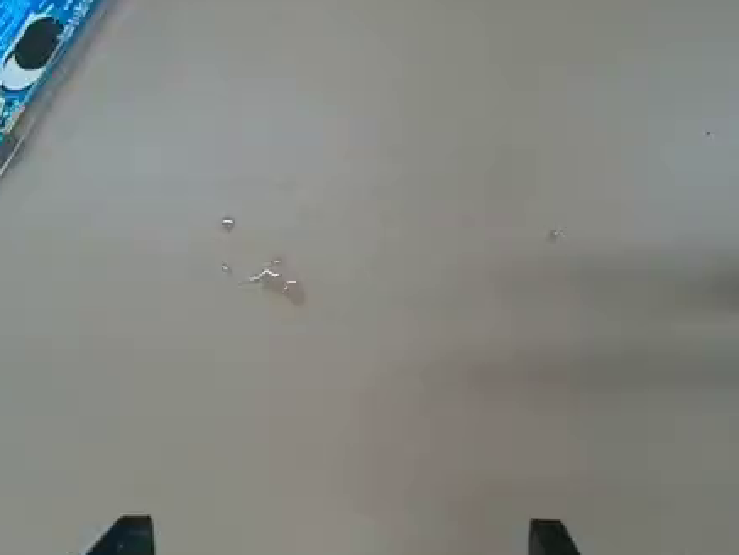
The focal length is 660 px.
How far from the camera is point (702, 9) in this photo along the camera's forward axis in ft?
1.880

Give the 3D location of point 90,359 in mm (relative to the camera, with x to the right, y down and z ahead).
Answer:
(-270, 80, 635)

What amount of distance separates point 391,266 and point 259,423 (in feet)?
0.657

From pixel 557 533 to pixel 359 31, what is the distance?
0.536 m

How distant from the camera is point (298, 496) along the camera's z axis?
25.24 inches

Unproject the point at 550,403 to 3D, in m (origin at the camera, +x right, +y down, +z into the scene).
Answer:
(0.173, 0.121, 0.618)

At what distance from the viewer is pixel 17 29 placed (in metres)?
0.537

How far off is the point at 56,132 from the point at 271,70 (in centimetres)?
20.7

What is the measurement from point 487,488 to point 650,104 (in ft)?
1.267

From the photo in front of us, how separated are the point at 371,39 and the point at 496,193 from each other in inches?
6.89

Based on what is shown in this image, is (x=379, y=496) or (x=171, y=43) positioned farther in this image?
(x=379, y=496)

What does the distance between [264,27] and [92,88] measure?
16.6 cm

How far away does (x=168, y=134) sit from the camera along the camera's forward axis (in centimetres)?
60.7

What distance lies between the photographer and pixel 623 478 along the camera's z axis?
62.3 cm

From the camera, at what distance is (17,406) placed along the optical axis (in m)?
0.645

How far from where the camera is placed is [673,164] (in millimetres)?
589

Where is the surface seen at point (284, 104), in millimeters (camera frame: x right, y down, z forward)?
(-75, -155, 599)

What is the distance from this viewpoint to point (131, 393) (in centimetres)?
63.7

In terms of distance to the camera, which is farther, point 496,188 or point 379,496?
point 379,496

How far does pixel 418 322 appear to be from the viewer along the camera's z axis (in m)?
0.616
